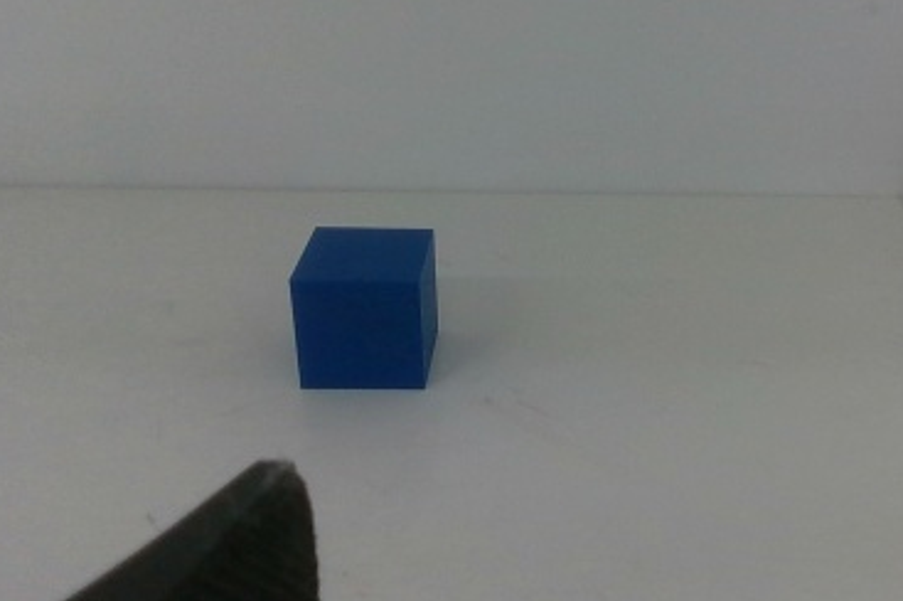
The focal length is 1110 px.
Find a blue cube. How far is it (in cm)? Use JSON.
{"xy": [365, 301], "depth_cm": 44.5}
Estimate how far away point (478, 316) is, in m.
0.528
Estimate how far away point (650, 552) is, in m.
0.378
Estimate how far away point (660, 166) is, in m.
0.667
